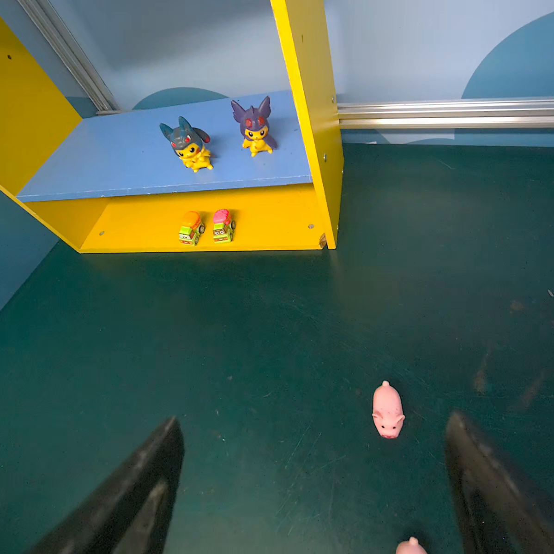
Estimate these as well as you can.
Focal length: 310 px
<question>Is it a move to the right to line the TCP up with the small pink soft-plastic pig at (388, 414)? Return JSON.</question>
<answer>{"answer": true}</answer>
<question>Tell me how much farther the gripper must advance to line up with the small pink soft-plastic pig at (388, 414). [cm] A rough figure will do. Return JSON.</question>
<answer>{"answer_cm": 17}</answer>
